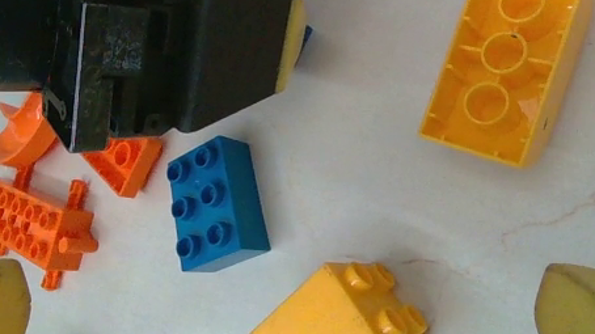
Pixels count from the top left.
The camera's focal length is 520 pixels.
To start with the leftmost of the two items in the image, which should the arm pick up, the upturned yellow brick at 510,55 or the blue six-stud brick at 215,202?

The blue six-stud brick.

To touch the blue six-stud brick at 215,202 and then the upturned yellow brick at 510,55, should the gripper travel to the right or left?

Right.

Reading the image line by line, starting at the top like a page of text, which of the upturned yellow brick at 510,55 or the blue six-stud brick at 215,202 comes later?

The blue six-stud brick.

